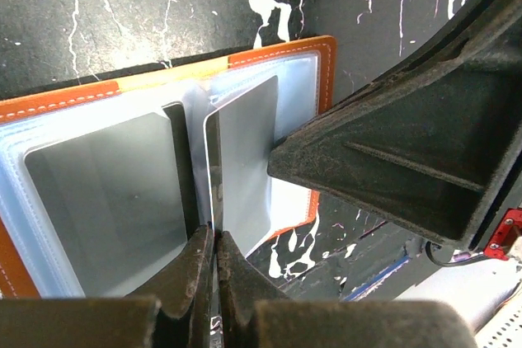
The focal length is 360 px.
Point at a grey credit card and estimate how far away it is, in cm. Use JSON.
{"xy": [113, 180], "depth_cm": 13.0}
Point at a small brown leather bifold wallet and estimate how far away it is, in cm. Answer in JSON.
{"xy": [86, 171], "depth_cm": 12.4}
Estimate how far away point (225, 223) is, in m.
0.15
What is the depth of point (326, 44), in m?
0.16
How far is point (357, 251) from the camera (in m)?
0.28
